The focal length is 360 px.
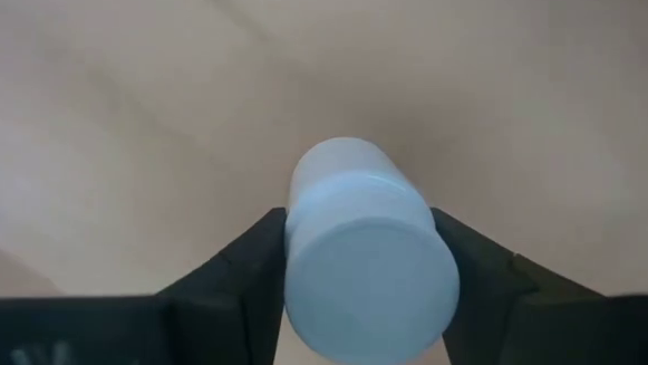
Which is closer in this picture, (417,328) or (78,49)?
(417,328)

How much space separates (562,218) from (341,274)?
0.113m

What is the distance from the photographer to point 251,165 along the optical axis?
137 millimetres

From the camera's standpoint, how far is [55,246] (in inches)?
5.85

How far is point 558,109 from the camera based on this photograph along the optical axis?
5.09 inches

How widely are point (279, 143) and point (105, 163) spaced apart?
0.226ft

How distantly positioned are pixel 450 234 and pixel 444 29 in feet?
0.246

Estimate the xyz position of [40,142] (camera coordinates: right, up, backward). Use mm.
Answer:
(-110, 16, -137)

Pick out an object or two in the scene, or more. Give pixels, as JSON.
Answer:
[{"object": "cap", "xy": [295, 237]}]

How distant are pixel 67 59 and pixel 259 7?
0.241 ft

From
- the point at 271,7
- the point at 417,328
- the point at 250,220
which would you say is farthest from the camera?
the point at 250,220

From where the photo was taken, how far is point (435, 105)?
0.426ft

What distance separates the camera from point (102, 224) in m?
0.145

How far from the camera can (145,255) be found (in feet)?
0.487

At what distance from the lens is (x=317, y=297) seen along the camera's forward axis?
0.070 meters

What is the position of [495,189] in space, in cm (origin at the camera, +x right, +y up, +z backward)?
(6.5, -0.3, -13.8)

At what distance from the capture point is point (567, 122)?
0.428 feet

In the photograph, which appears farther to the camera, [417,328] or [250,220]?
[250,220]
